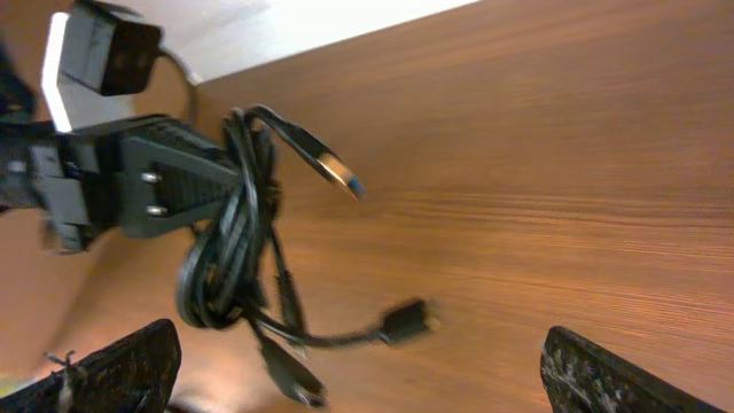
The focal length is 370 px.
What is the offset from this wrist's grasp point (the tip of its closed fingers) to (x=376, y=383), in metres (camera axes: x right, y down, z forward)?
(0.015, 0.162, 0.315)

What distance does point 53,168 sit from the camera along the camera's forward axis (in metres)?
0.191

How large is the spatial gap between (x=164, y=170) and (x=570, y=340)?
0.220m

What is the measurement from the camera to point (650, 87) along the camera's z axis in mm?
414

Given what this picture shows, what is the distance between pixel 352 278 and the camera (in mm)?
492

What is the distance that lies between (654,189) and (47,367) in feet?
3.529

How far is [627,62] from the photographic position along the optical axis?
44.2 cm

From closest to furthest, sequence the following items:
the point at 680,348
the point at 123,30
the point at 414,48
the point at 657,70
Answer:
1. the point at 123,30
2. the point at 680,348
3. the point at 657,70
4. the point at 414,48

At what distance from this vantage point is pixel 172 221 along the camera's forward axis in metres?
0.228

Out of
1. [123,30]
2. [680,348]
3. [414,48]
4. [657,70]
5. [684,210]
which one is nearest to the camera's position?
[123,30]

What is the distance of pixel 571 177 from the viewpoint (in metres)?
0.410

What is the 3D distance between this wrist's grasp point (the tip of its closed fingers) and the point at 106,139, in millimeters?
188

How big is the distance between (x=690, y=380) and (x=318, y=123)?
1.980ft

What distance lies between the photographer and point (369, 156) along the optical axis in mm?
584

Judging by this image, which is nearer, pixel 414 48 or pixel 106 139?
pixel 106 139

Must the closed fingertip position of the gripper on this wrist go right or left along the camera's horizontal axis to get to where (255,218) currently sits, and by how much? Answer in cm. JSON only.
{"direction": "left", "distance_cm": 5.4}

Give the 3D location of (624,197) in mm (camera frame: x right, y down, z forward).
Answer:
(264, -8, 373)

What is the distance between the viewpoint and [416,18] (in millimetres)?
696

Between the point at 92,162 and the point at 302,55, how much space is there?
72.8 centimetres

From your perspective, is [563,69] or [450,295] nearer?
[450,295]

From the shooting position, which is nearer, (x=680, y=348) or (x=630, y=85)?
(x=680, y=348)

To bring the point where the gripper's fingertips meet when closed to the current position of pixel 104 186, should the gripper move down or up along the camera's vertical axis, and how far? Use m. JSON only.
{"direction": "up", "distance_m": 0.046}

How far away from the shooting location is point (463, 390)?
364 mm

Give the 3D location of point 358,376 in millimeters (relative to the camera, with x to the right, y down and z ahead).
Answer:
(-6, 195, 424)

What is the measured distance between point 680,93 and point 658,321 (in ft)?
0.819

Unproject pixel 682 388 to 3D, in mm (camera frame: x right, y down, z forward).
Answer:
(250, 143, 289)

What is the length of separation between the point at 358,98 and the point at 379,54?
0.106 meters
